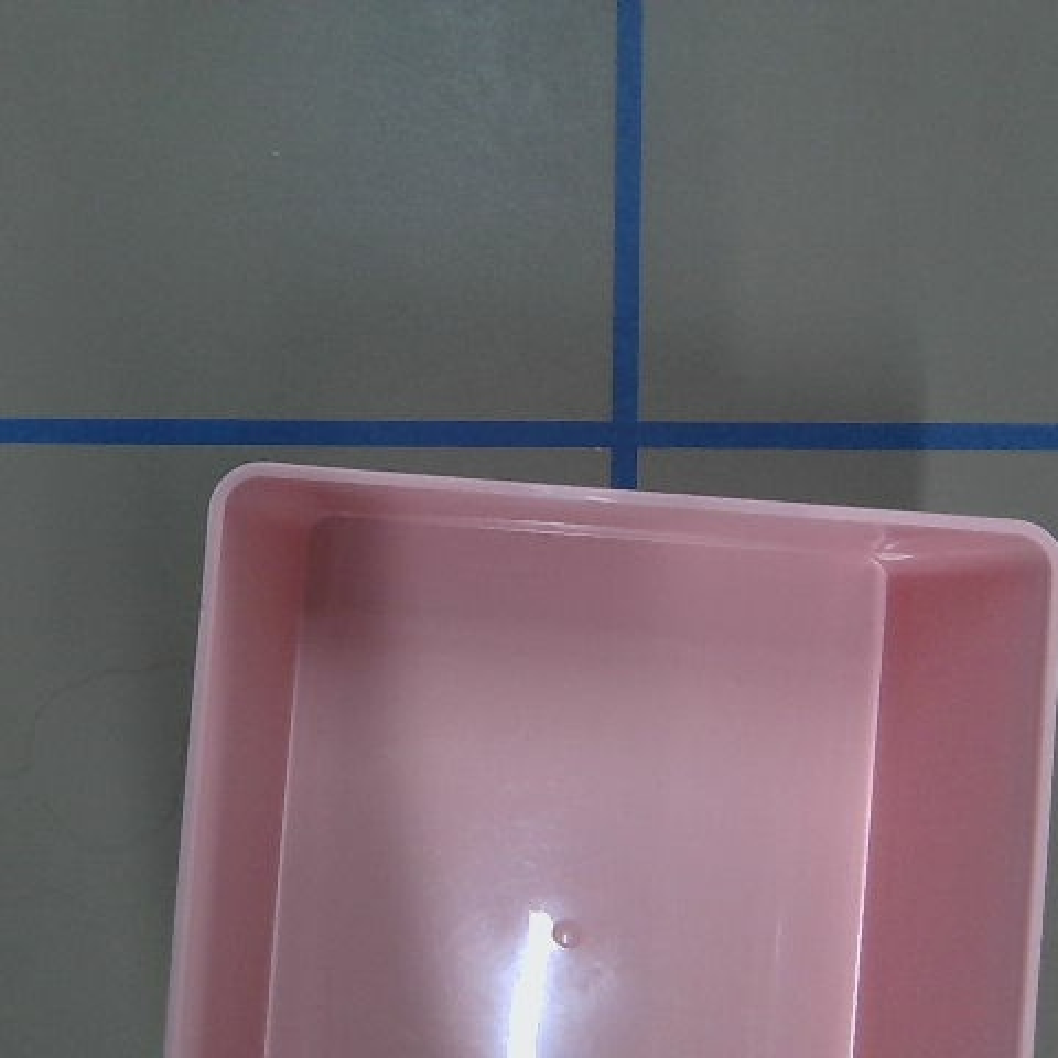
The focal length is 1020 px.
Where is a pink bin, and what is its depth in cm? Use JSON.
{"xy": [574, 772], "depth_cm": 39.2}
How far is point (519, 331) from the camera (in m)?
0.398
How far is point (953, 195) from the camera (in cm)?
39.4
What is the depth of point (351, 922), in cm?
39.3
